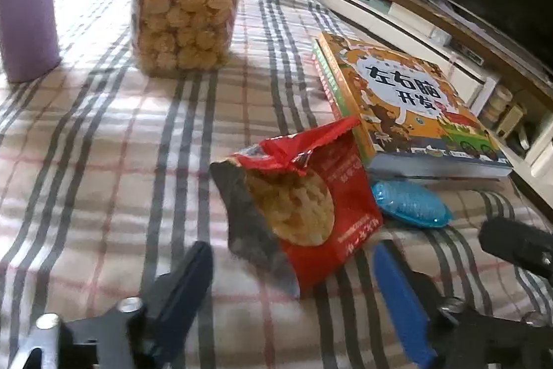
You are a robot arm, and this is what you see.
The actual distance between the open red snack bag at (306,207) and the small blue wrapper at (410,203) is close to 8.1 cm.
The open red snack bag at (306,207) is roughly 6.9 cm across.
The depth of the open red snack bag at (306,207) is 13.3 cm.
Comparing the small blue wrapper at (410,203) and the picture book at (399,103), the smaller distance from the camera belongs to the small blue wrapper.
